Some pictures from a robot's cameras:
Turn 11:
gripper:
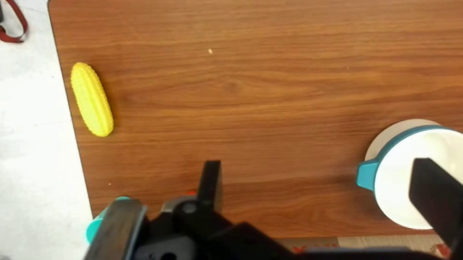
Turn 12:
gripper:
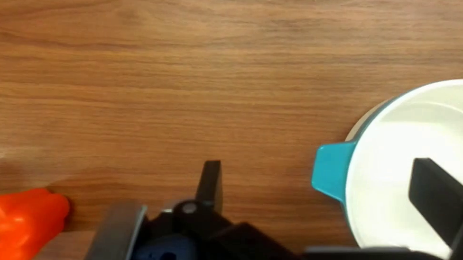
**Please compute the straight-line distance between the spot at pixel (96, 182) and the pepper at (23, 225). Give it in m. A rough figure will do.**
About 0.06m, straight-line.

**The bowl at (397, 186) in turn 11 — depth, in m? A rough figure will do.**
It's 0.42m away.

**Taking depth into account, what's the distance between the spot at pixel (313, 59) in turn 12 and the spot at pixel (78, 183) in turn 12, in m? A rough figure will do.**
Approximately 0.22m.

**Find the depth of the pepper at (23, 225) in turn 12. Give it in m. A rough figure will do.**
The camera is 0.25m from the pepper at (23, 225) in turn 12.

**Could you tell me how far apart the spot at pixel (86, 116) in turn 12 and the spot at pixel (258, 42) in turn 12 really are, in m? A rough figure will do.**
0.15m

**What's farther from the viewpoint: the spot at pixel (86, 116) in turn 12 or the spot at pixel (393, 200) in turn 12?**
The spot at pixel (86, 116) in turn 12 is more distant.

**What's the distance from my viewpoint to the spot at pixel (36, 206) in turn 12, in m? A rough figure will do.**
The depth is 0.26m.

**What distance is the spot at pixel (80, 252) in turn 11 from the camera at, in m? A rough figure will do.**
Estimated at 1.40m.

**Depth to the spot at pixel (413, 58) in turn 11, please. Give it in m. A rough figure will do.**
It's about 0.41m away.

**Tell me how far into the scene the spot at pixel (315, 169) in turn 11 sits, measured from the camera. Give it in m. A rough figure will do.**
The camera is 0.46m from the spot at pixel (315, 169) in turn 11.

